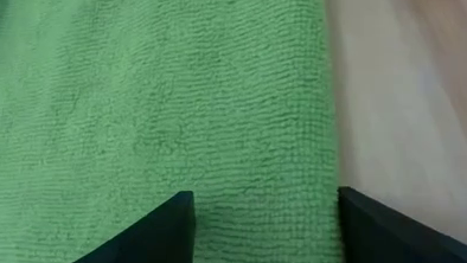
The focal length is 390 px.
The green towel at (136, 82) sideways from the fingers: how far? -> Left 4.5 centimetres
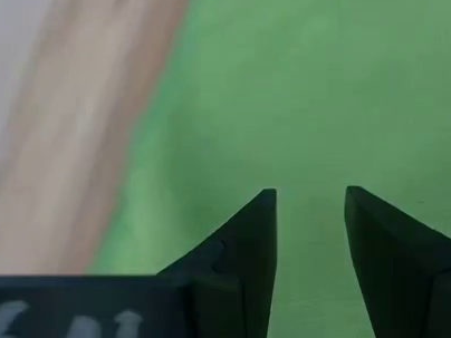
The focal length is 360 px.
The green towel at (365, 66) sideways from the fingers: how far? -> Right 2.8 centimetres
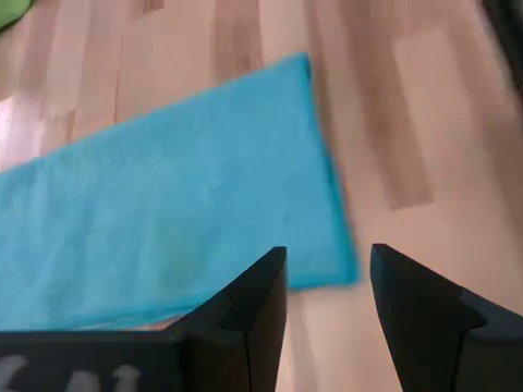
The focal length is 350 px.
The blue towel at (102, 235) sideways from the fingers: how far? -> Left 14.5 centimetres
